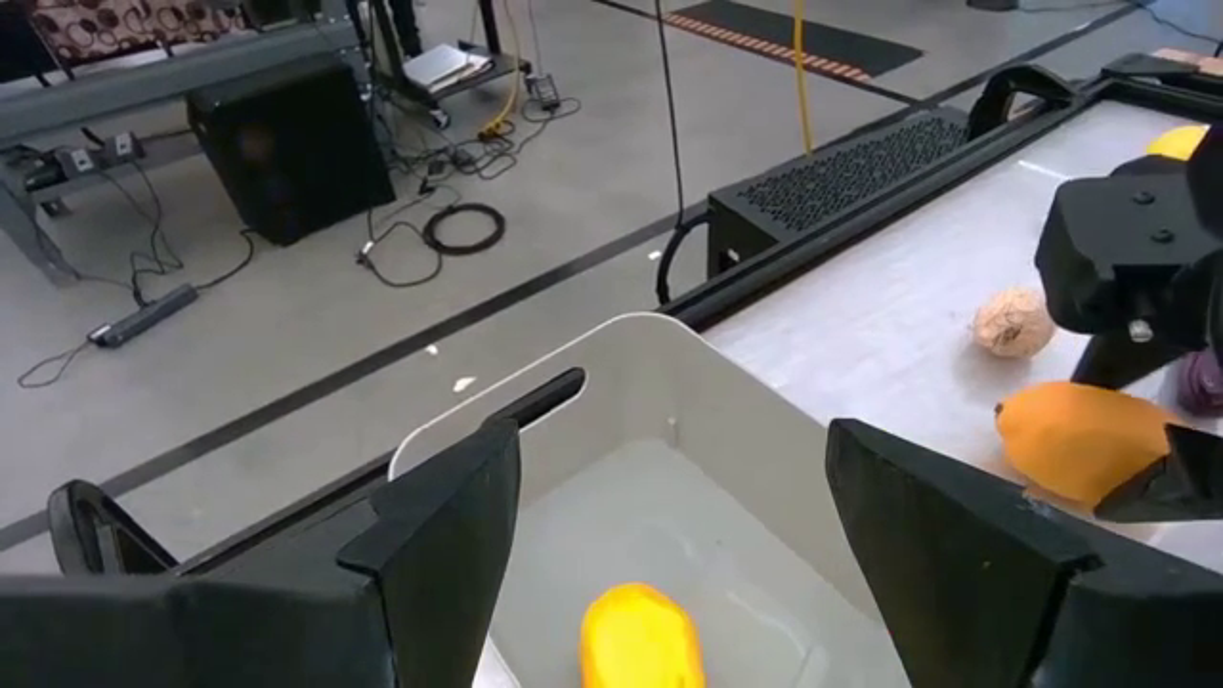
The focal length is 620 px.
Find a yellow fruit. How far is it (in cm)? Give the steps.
Position in the image: (1080, 430)
Edge pixels: (1060, 494), (1099, 388)
Size in pixels = sqrt((1099 - 1060)**2 + (494 - 388)**2) = 113 px
True size ~ 4.5 cm
Distance from the camera = focal length * true size / size in pixels = 620 * 4.5 / 113 = 24.7 cm
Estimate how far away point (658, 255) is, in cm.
194.4
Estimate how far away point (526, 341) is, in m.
1.707
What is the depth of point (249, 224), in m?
2.172
